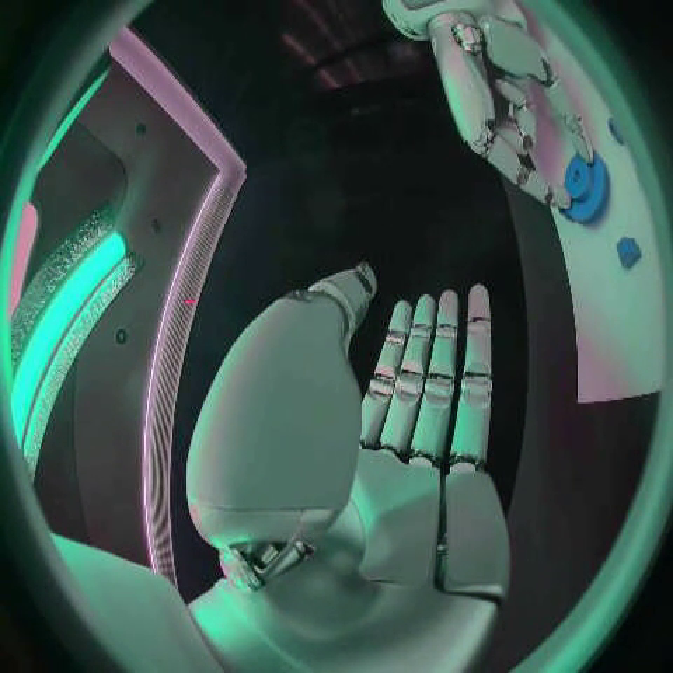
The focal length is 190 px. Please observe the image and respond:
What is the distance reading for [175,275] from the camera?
3.348ft

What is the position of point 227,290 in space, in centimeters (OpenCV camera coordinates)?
(-65.7, -21.8, 100.6)

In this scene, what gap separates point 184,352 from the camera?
1103 millimetres

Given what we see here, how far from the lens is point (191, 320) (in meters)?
1.137

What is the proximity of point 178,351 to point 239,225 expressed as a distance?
83.3cm

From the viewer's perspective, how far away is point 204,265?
46.45 inches

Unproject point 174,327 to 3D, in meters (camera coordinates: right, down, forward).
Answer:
(-1.146, -0.053, 1.038)

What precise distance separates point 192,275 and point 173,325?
0.323 m

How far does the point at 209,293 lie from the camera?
110.9 centimetres

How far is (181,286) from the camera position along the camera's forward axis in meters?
1.061

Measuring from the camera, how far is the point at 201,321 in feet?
3.573

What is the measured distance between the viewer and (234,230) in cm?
114.9

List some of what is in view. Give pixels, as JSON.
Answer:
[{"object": "gear", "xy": [583, 187]}]

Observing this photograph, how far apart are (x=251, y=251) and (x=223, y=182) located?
80.2 cm

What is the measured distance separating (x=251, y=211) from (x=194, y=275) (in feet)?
1.857
